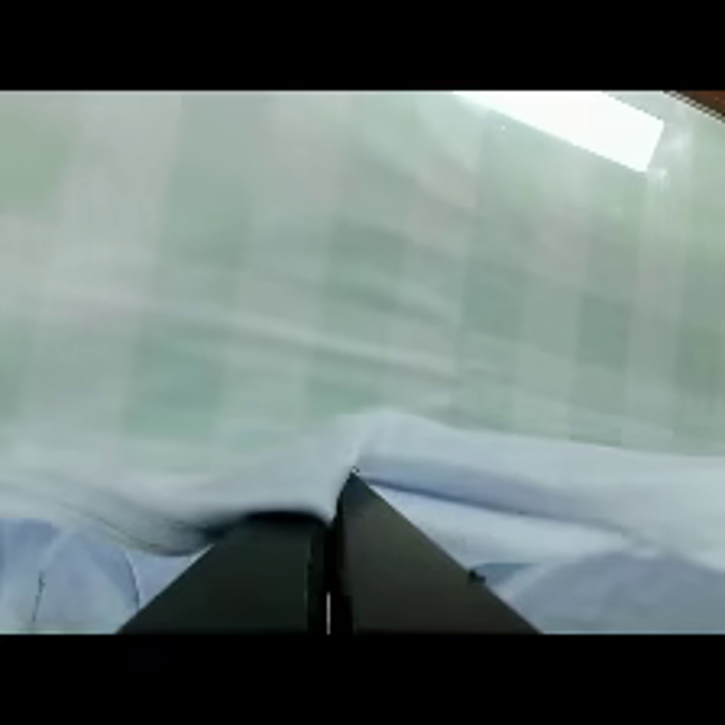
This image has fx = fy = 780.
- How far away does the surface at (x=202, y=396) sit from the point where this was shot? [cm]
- 32.7 centimetres.
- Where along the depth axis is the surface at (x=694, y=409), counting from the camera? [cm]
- 46.0 centimetres.
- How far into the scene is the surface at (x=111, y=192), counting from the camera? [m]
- 0.315 metres.
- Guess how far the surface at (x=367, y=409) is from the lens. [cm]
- 36.1 centimetres.
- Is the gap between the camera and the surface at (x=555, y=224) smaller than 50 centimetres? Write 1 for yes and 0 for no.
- 1
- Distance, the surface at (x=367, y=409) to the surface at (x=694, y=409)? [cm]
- 22.0 centimetres.
